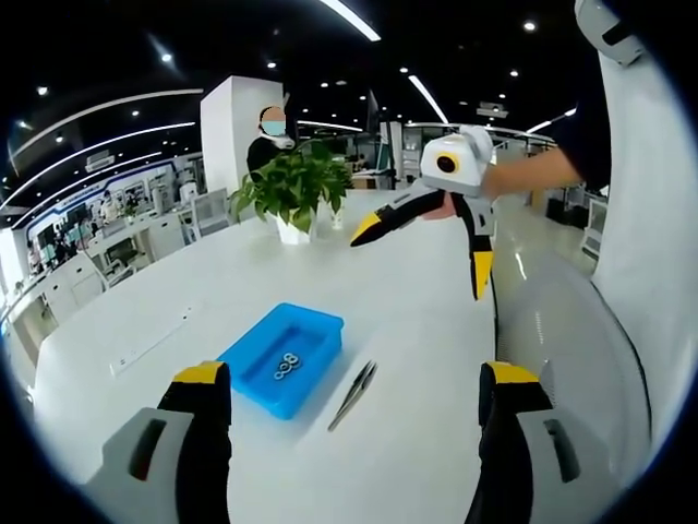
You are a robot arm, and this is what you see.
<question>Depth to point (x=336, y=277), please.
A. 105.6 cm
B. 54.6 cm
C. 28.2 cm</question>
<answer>B</answer>
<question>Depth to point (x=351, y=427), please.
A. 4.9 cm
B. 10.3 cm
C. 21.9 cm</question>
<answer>C</answer>
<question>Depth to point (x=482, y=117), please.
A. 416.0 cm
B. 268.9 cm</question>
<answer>A</answer>
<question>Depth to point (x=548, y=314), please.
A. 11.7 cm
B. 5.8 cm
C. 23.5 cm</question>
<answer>C</answer>
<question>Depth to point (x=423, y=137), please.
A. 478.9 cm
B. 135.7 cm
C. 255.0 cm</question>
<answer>A</answer>
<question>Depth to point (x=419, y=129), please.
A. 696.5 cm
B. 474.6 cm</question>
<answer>B</answer>
